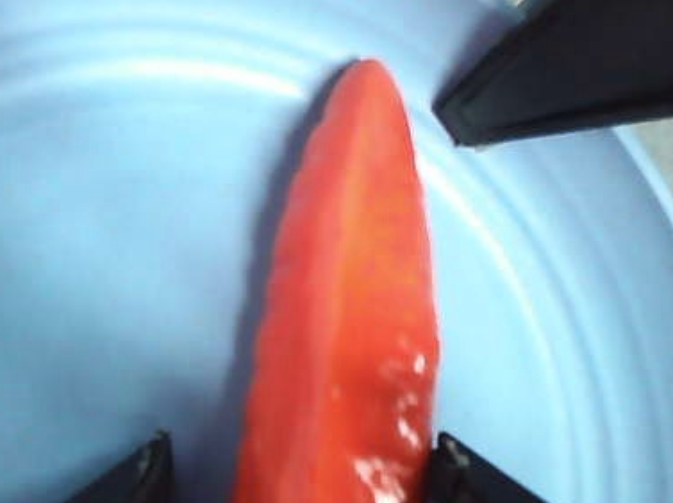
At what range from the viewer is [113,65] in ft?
0.435

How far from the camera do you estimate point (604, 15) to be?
11.5 cm

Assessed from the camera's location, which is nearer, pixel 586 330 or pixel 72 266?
pixel 72 266

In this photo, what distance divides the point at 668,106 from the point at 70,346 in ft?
0.318

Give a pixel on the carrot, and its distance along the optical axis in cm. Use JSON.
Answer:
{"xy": [334, 457], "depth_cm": 11.6}

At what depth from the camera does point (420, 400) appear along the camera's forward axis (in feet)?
0.414

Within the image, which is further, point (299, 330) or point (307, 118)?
point (307, 118)

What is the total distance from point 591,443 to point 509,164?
5.6cm

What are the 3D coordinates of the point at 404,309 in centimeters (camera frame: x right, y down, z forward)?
(1.1, 0.9, 12.9)

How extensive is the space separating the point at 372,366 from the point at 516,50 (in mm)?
55

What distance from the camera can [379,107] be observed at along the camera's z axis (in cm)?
13.7

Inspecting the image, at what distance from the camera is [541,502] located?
4.11 inches

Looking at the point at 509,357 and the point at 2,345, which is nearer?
the point at 2,345

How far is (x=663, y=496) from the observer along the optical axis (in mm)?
158

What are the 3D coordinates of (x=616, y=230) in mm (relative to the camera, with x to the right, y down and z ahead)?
(54, -4, 158)

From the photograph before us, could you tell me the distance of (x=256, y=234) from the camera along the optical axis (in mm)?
141

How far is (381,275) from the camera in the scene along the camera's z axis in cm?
12.8

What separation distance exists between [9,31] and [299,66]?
0.047 meters
